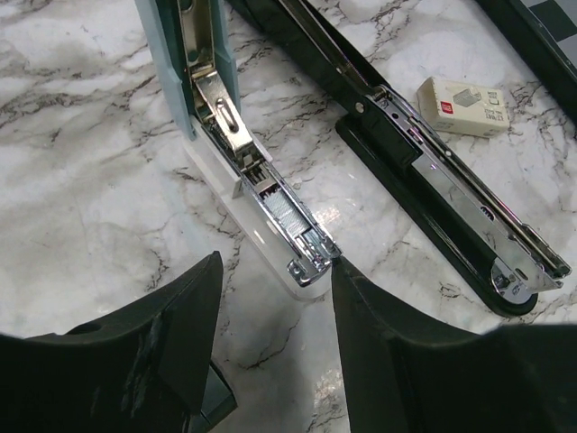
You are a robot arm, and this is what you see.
Prompt: So is the small staple box located at 462,105 left of the fingers, or right of them?
Response: right

Prompt: Please estimate how far the white stapler located at 242,223 lies ahead of the gripper tips along its pointing axis.
Response: 1.1 in

Prompt: Is the white stapler located at 242,223 to your left, gripper-wise?
Response: yes

